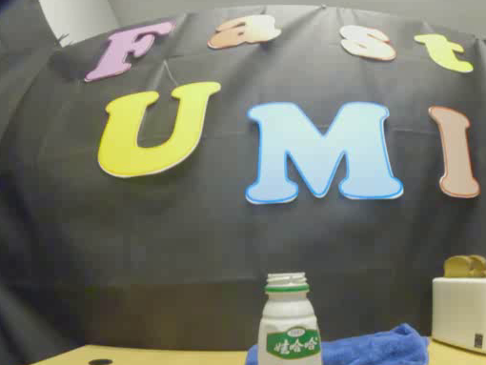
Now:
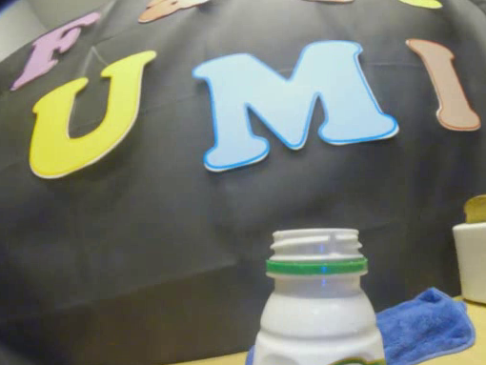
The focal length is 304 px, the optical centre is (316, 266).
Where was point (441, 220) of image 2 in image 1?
[426, 272]
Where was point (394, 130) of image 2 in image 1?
[398, 192]
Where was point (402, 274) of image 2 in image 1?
[386, 311]
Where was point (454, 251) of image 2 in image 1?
[430, 298]
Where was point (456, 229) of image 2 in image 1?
[435, 281]
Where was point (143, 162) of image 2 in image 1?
[197, 181]
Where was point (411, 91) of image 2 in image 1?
[422, 157]
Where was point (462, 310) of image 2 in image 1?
[424, 343]
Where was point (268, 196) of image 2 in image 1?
[290, 231]
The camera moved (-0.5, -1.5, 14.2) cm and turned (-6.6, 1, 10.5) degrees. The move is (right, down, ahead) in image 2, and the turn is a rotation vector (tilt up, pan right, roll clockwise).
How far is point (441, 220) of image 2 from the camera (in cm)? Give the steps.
Match in image 1: (426, 272)
Lens distortion: too large to triangulate
Depth by eye ≈ 55.4 cm
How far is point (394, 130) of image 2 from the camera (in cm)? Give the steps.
Match in image 1: (398, 192)
Lens distortion: too large to triangulate
Depth by eye ≈ 52.3 cm
